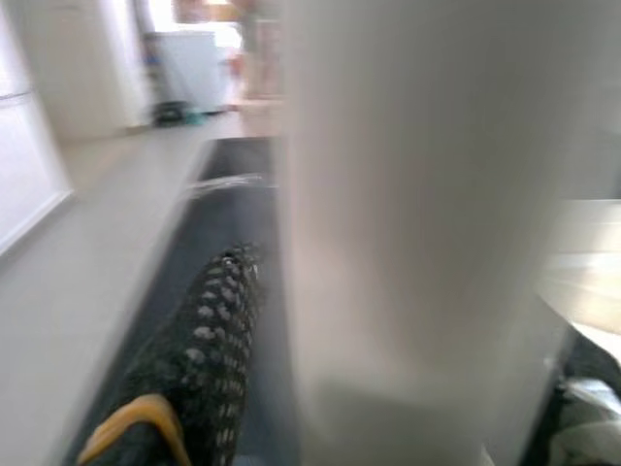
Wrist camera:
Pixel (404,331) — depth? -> 62 millimeters
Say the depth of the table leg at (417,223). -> 53 millimeters
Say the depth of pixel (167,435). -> 52 millimeters
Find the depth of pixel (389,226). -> 54 millimeters
